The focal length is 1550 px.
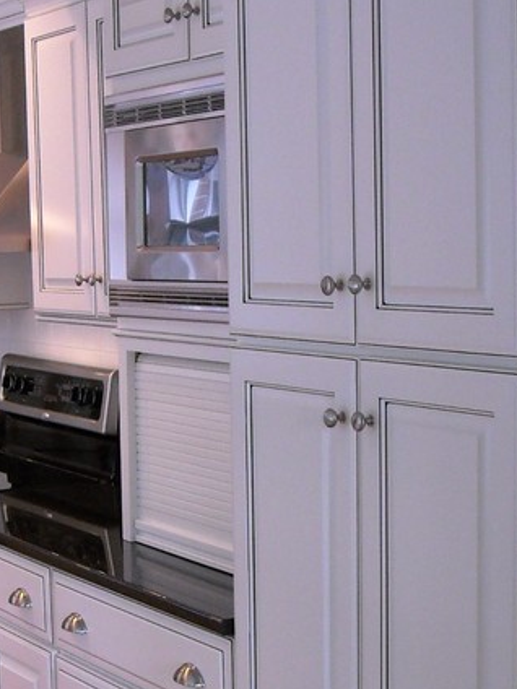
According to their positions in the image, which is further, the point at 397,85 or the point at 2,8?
the point at 2,8

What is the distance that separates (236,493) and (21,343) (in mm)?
2405

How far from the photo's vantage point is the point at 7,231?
4282 mm

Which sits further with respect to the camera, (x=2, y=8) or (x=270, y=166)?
(x=2, y=8)

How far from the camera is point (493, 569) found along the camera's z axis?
7.07 ft

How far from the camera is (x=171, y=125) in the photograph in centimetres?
319

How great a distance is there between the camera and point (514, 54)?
6.86 ft

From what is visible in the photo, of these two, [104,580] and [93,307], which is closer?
[104,580]

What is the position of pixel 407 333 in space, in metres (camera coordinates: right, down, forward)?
(0.22, -0.01, 2.32)

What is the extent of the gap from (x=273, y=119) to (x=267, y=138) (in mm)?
39

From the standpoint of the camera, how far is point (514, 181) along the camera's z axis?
2.10 metres

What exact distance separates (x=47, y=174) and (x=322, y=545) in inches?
74.5

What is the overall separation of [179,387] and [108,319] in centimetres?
58

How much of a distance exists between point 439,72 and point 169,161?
1076mm

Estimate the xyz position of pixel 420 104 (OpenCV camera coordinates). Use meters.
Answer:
(0.23, -0.34, 2.28)

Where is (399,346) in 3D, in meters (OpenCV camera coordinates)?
(0.21, 0.00, 2.35)

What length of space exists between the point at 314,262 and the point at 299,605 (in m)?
0.57

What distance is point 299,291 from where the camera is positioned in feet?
8.44

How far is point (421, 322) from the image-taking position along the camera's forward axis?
2.29 meters

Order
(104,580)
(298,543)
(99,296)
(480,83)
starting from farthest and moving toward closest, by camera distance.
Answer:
(99,296) > (104,580) > (298,543) > (480,83)

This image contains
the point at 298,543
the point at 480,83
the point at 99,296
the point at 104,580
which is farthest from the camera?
the point at 99,296

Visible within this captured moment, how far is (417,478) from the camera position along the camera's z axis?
2299 mm

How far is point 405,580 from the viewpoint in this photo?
7.64 ft
